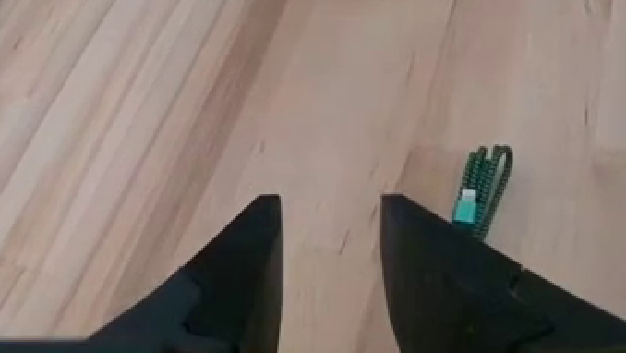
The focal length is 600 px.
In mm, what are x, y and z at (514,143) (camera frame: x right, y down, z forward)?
(110, -19, 334)

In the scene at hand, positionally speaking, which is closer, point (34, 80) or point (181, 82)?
point (181, 82)

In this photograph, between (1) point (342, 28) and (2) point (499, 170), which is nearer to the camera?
(2) point (499, 170)

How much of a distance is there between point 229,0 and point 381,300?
0.243 metres

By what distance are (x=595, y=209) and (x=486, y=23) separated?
13.3 centimetres

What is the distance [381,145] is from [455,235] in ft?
0.861

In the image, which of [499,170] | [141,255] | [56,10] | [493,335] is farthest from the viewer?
[56,10]

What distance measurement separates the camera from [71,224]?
1.210 feet

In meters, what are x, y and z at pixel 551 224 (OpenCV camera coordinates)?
(0.120, 0.023, 0.311)

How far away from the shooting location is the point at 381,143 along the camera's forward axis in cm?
35.1

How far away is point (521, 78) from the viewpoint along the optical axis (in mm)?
352

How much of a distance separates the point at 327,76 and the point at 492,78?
0.326ft

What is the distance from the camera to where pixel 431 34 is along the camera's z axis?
378 mm

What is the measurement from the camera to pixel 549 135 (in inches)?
13.10

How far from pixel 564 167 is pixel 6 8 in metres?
0.442

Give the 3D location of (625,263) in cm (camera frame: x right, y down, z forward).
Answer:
(14.8, 4.1, 29.7)

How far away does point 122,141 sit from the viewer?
38.9cm

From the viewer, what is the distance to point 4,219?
1.249ft

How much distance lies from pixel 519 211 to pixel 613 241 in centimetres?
4.5

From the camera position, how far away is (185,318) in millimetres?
64

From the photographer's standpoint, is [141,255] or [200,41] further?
[200,41]

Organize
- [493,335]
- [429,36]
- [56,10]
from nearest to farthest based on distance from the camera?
[493,335]
[429,36]
[56,10]

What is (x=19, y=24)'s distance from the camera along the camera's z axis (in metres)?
0.464
